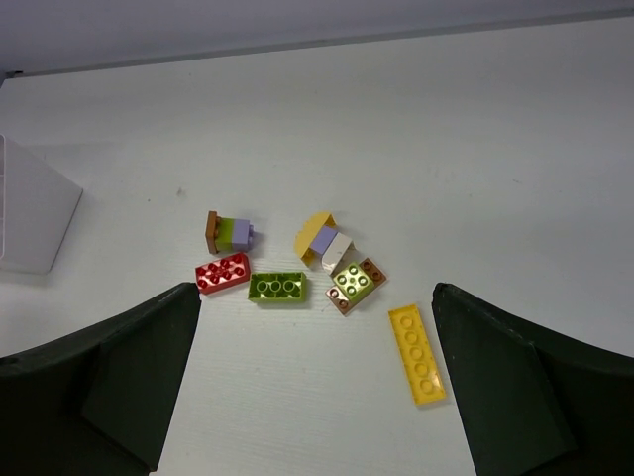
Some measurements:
> Swinging the camera left or right: which one points it more away from the yellow lego @ [421, 369]?
left
> To get the yellow lego @ [421, 369] centred in the shot as soon as possible, should the camera turn right or left?
right
